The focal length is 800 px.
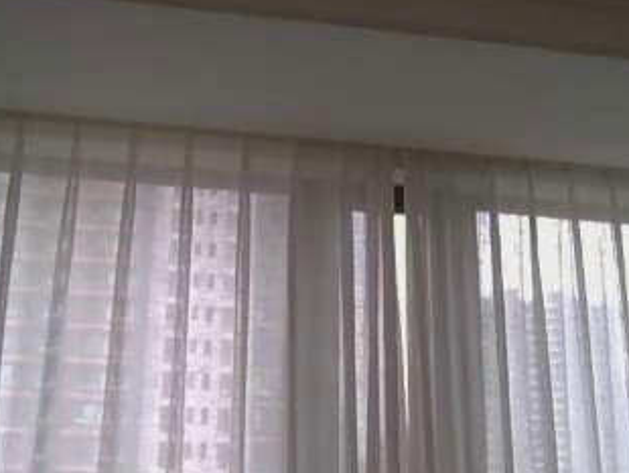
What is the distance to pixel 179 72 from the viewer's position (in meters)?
2.305

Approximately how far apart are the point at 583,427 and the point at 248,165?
1478 millimetres

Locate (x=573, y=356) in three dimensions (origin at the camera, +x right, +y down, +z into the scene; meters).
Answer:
(0.921, 0.427, 2.831)

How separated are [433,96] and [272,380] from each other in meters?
1.016

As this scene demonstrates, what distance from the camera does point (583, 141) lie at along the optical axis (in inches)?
106.99

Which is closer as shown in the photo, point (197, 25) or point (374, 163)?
point (197, 25)

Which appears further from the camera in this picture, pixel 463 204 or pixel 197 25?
pixel 463 204

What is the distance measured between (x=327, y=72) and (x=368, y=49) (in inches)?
6.38

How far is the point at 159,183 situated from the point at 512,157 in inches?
51.81

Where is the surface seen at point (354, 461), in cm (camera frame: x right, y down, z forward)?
(12.8, 72.7, 253.3)

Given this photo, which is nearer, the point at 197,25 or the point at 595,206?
the point at 197,25

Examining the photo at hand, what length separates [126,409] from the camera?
96.26 inches

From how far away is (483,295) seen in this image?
2845 millimetres

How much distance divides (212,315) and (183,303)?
100mm

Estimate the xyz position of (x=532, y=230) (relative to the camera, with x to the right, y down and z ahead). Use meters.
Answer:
(0.803, -0.020, 2.970)

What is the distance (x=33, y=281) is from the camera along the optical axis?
2529mm

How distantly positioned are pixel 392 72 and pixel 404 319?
2.916ft

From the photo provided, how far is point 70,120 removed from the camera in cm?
272.5

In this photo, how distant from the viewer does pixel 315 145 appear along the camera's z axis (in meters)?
2.888

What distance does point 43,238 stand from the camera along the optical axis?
8.470ft

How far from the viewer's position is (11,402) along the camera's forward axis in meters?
2.387
